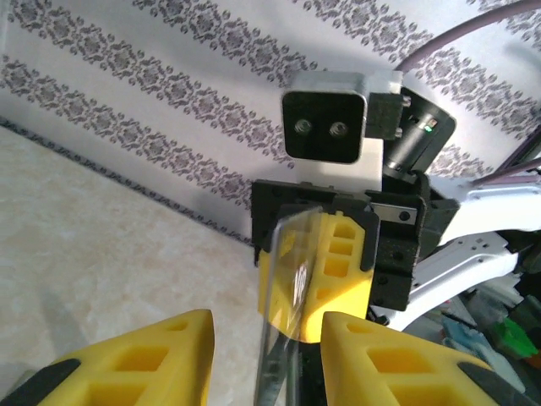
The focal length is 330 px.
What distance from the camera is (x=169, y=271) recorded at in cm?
53.8

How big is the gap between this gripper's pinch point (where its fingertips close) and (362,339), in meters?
0.030

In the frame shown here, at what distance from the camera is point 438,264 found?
1.394 feet

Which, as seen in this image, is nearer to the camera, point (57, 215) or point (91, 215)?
point (57, 215)

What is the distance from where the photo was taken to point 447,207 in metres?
0.303

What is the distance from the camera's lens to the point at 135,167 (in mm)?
729

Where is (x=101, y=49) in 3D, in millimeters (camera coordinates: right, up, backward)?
(-313, 298, -629)

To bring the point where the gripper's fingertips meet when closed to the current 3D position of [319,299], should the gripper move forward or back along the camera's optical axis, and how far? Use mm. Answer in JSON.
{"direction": "forward", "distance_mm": 41}

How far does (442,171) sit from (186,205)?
561 millimetres

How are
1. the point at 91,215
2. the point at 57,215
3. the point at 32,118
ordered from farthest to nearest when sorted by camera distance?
the point at 32,118
the point at 91,215
the point at 57,215

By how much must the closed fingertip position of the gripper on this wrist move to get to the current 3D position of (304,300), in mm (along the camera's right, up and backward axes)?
(16, -5, -42)

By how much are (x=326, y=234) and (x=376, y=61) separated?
550mm

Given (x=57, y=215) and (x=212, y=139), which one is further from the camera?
(x=212, y=139)

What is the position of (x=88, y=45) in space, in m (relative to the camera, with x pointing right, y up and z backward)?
(-0.337, 0.306, -0.627)

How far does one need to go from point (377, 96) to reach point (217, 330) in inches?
16.65

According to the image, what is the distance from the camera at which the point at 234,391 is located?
0.421 meters

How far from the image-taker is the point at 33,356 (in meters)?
0.344

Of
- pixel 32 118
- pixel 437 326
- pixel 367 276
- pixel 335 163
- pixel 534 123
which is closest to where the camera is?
pixel 367 276

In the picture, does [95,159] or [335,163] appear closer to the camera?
[335,163]

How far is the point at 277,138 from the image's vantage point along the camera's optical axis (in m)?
0.678

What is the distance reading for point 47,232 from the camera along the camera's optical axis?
1.581ft

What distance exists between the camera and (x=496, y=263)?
412mm

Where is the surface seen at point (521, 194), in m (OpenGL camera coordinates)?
(0.272, 0.011, -0.349)

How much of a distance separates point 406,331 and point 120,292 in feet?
1.952

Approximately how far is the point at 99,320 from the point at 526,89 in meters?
0.808

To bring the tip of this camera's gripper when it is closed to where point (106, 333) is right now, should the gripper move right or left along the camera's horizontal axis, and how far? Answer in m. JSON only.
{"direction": "left", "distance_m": 0.193}

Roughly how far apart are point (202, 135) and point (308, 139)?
54.0cm
